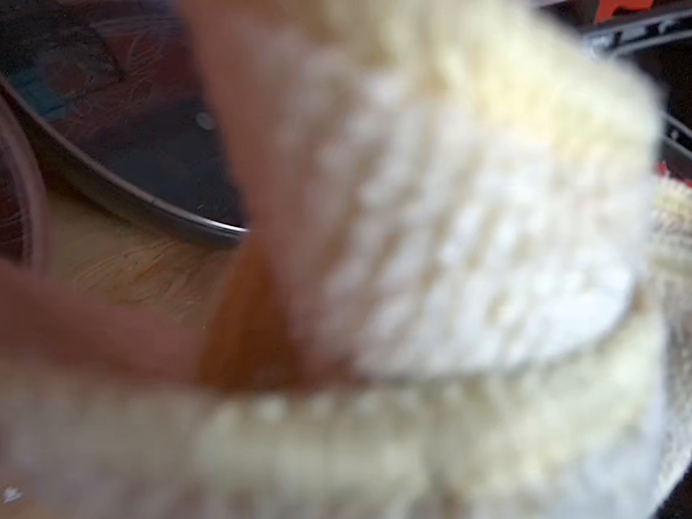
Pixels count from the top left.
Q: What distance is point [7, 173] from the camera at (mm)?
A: The distance from the camera to point [7, 173] is 287 mm.
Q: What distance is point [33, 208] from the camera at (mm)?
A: The distance from the camera to point [33, 208] is 280 mm.
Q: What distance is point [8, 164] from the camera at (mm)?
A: The distance from the camera to point [8, 164] is 288 mm.
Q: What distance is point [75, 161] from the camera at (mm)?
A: The distance from the camera to point [75, 161] is 319 mm.
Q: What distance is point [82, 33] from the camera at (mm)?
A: The distance from the camera to point [82, 33] is 424 mm.
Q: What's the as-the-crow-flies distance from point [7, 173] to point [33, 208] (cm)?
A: From point [7, 173] to point [33, 208] it is 2.3 cm.
